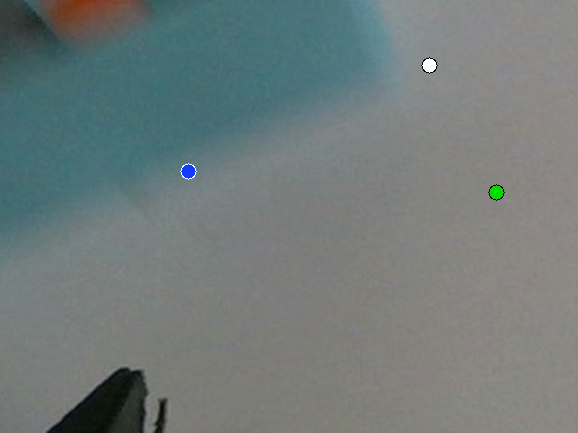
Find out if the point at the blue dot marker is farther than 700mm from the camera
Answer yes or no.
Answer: no
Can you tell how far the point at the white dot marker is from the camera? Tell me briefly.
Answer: It's roughly 412mm from the lens.
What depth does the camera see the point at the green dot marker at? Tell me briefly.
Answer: Depth: 361mm.
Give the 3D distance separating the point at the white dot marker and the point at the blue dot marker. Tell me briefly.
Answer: ~134mm
